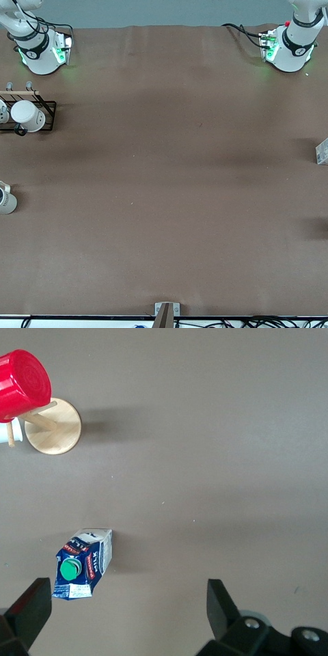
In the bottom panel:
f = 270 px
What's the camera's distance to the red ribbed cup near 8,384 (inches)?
The camera is 11.6 in from the red ribbed cup near 8,384.
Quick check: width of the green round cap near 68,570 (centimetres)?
I'd say 3.3 cm.
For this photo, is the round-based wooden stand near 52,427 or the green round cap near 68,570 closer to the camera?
The nearer one is the green round cap.
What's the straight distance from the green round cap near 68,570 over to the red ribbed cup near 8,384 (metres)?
approx 0.281 m
